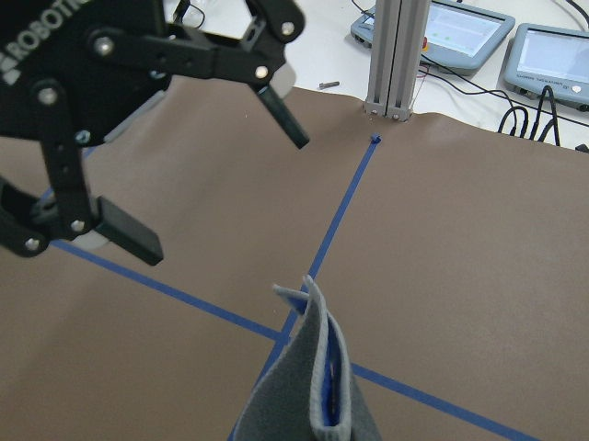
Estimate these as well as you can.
The range from the camera to the spot at x=340, y=322 is 0.462 m.
Comparing how far the spot at x=187, y=305 and the spot at x=150, y=67 are from the camera, the nearer is the spot at x=150, y=67.
The segment joining the spot at x=165, y=241 and the spot at x=187, y=305 has a length of 0.100 m.
The distance from the camera to the spot at x=544, y=313 exceeds that to the spot at x=51, y=239 by 0.279 m.
The spot at x=165, y=241 sits 0.543 m from the camera.
Measured from the camera, the spot at x=470, y=283 is 0.480 m away.
The estimated distance from the spot at x=544, y=313 to the spot at x=150, y=67 is 0.465 m.
